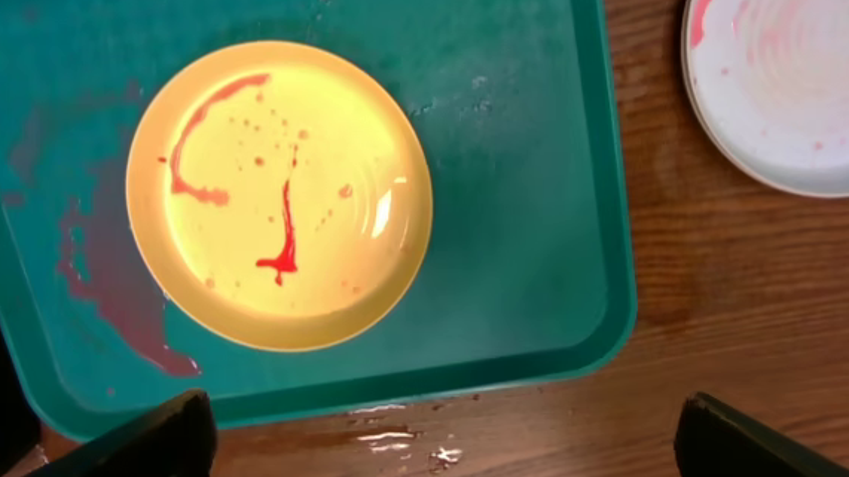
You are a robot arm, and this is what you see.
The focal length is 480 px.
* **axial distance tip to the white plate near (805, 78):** 0.224 m
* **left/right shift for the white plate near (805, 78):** 0.211 m right
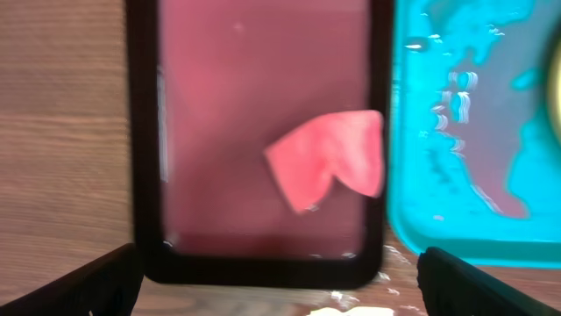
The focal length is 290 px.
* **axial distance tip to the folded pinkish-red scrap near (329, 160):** 0.109 m
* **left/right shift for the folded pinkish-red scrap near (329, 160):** 0.034 m right
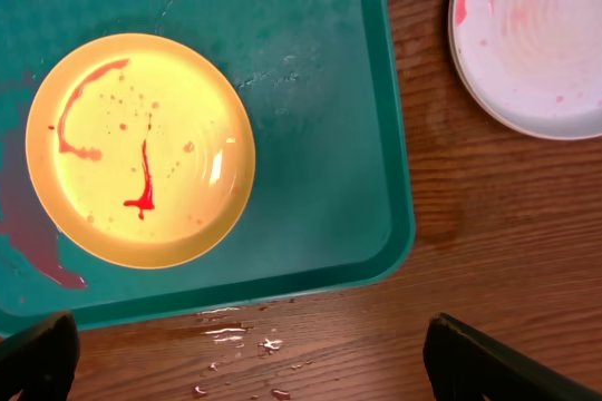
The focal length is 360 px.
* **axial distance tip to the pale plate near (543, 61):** 0.214 m
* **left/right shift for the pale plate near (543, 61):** 0.216 m right
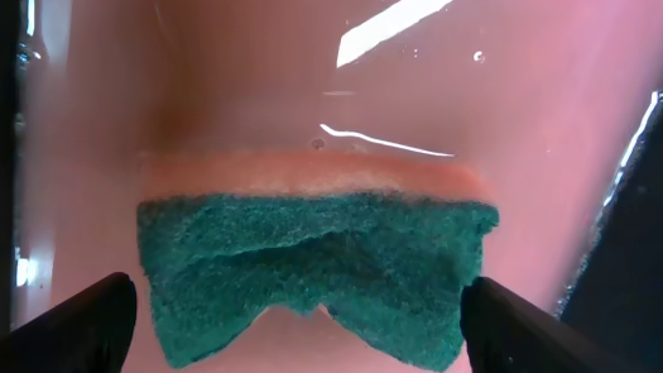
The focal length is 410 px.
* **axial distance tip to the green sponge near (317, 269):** 0.007 m
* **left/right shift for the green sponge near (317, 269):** 0.005 m right
